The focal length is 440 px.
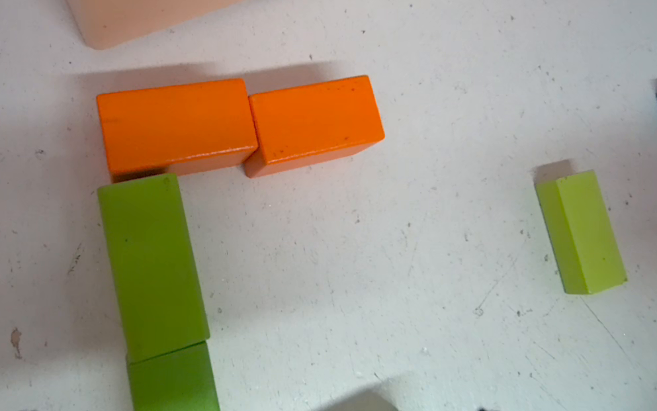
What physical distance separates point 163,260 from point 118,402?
0.059m

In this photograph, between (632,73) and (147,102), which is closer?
(147,102)

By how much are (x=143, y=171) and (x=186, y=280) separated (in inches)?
1.63

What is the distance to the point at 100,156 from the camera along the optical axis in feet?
0.564

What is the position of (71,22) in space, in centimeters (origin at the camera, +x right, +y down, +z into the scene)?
(-11.1, -7.5, 17.4)

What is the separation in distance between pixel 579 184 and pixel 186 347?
225 mm

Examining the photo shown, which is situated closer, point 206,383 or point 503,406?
point 206,383

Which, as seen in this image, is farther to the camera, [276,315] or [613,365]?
[613,365]

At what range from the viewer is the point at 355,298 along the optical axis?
0.706 feet

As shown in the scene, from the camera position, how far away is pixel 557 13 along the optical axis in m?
0.303

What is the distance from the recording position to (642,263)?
11.82 inches

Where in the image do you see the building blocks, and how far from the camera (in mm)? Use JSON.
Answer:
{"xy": [151, 266], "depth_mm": 150}

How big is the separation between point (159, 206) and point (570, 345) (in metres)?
0.230

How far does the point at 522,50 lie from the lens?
285 mm

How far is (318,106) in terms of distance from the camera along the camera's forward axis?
0.616 feet

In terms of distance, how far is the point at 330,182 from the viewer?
21.7cm

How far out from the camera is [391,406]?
0.216 m

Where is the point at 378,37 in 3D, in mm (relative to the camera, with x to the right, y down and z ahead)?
(24, -84, 242)
